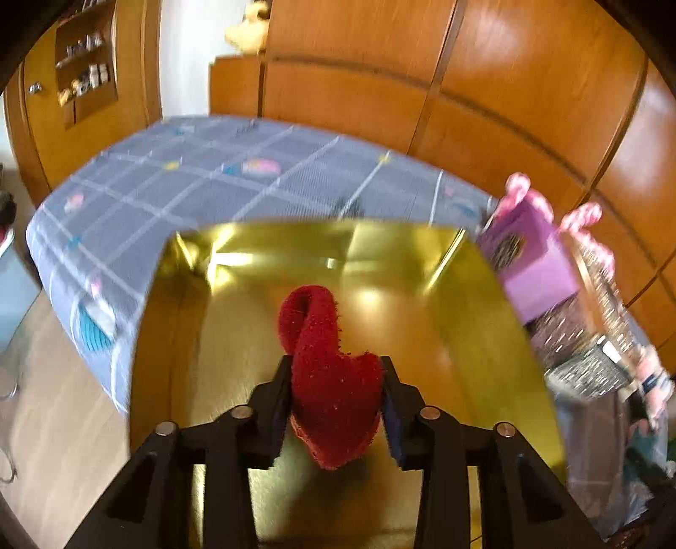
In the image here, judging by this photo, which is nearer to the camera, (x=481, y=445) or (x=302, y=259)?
(x=481, y=445)

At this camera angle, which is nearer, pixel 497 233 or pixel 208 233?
pixel 208 233

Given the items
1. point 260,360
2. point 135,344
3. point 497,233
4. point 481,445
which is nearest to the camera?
point 481,445

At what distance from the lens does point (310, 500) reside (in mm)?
128

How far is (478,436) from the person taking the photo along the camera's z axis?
0.066 meters

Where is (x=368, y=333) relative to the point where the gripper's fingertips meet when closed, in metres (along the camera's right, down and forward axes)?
(0.026, -0.003, 0.080)

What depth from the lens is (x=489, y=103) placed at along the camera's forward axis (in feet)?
1.043

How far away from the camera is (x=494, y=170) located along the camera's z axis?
411mm

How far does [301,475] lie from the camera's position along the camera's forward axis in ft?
0.454

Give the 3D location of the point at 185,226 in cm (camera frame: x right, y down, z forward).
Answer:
(-17.1, -7.8, 25.2)

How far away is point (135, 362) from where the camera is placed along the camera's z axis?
0.368 ft

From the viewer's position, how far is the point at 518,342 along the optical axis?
0.573 ft

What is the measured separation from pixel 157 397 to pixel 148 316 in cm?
5.3

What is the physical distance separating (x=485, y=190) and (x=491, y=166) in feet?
0.191

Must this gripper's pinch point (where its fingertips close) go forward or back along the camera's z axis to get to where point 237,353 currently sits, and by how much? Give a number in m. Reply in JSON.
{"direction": "forward", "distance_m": 0.053}

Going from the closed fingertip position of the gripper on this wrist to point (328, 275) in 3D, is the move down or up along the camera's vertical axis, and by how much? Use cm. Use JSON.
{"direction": "up", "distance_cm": 5.2}

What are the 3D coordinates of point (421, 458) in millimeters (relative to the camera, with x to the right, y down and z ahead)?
(25, 48, 63)

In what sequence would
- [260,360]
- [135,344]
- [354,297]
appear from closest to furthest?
[135,344] < [260,360] < [354,297]

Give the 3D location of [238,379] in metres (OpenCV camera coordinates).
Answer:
(-0.070, 0.061, 0.171)

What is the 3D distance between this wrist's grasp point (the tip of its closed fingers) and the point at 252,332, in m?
0.093

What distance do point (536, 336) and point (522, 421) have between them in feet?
0.313

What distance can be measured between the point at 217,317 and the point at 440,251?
0.220 meters

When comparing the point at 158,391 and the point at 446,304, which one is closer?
the point at 158,391

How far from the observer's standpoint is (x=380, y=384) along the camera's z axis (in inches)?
3.80

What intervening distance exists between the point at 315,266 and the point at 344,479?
0.179 meters

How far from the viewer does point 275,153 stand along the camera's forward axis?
379 millimetres

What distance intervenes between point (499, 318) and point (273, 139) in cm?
46.2
